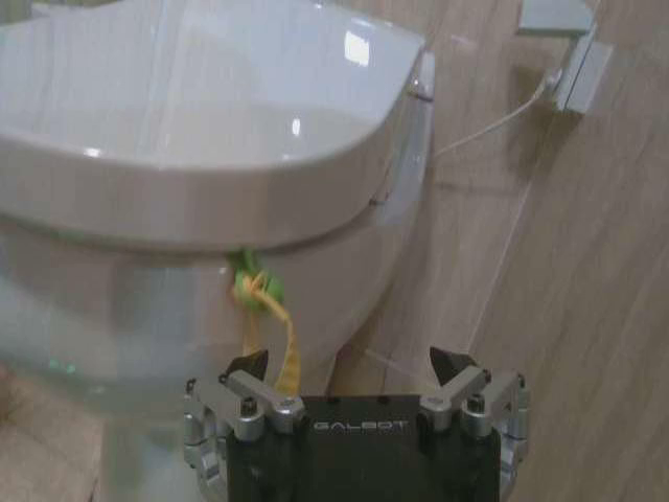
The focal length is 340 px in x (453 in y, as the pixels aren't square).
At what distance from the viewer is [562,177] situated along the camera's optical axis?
525 mm

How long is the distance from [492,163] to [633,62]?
24.5 cm

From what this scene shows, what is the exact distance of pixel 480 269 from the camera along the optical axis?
68.7 centimetres

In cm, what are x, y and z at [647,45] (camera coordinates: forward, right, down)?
(41.5, 37.7, -19.2)

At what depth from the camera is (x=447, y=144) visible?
683 millimetres

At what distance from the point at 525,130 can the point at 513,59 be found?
0.111 metres

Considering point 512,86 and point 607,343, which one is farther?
point 512,86

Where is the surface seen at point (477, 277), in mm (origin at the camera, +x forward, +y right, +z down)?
(690, 282, 34)

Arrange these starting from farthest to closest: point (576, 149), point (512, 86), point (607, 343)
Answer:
point (512, 86)
point (576, 149)
point (607, 343)

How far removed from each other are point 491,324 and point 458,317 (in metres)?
0.090

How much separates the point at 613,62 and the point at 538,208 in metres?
0.181

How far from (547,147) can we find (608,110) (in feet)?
0.527

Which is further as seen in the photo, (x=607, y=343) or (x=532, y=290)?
(x=532, y=290)

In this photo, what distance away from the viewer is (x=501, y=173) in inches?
25.86

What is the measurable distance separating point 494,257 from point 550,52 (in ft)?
0.997

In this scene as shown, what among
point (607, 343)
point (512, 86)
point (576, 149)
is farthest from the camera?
point (512, 86)

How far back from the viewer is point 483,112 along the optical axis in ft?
2.221

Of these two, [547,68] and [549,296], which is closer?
[549,296]

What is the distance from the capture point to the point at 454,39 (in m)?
0.687

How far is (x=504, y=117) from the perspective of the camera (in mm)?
659

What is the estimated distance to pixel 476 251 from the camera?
26.97 inches

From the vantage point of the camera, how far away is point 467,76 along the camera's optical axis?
2.252ft

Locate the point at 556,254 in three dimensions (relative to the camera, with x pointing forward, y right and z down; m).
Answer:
(0.474, 0.305, -0.001)
